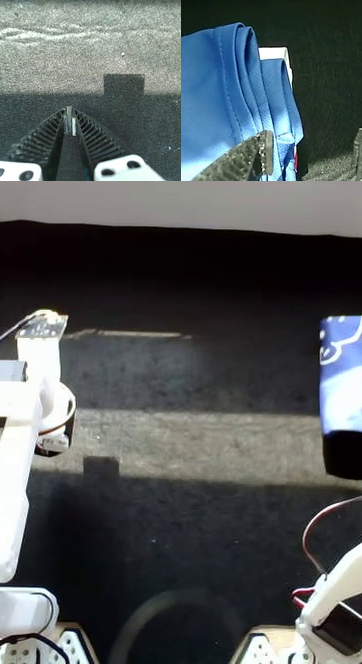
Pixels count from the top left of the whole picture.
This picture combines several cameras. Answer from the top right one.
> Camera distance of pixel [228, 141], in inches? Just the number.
6.5
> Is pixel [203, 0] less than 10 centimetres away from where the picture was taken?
No.
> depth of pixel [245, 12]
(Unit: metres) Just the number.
0.265
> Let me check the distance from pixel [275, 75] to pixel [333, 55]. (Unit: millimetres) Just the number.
127
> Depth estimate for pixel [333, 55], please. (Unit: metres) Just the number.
0.274
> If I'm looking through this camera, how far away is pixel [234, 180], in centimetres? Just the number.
10.0
